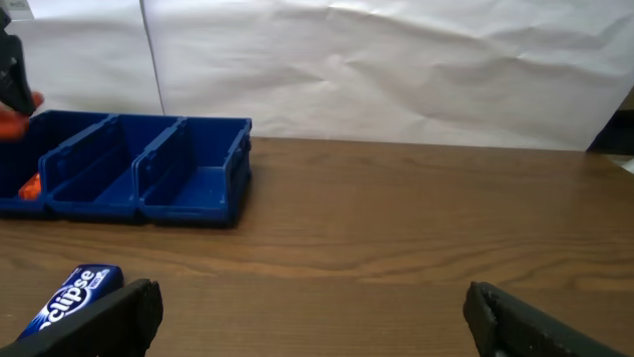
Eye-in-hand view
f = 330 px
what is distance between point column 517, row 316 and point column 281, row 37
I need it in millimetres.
513 mm
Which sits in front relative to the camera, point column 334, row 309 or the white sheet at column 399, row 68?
point column 334, row 309
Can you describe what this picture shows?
A brown wood-grain tabletop holds a row of blue open bins and a blue Eclipse pack, with a white backdrop behind, black gripper fingers at the bottom corners and a blurry reddish-orange shape at the left edge.
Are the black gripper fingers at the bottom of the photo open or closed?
The gripper is open, with its fingers spread wide apart.
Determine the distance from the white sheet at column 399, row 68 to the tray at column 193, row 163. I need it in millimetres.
359 mm
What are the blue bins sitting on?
On the brown wood-grain tabletop
